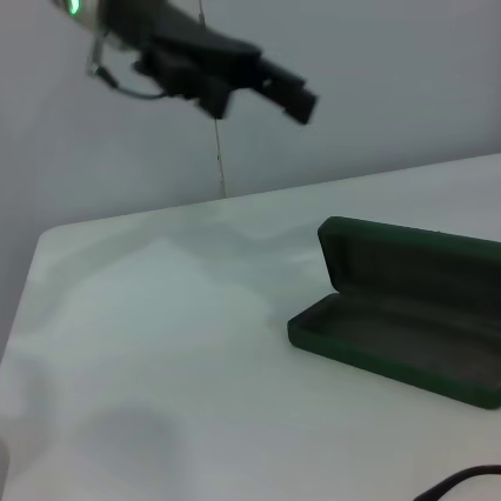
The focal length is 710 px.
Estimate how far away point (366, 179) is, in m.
0.838
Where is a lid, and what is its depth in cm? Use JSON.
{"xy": [489, 282], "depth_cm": 46.8}
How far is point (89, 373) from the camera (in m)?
0.515
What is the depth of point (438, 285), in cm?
49.7
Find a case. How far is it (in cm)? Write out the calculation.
Pixel: (438, 312)
Opposite edges: (400, 380), (447, 234)
Apparent size = sqrt((447 - 400)**2 + (380 - 234)**2) = 153 px
Physical size ~ 10.3 cm
Distance from the camera = focal length * physical size / apparent size = 710 * 10.3 / 153 = 47.8 cm
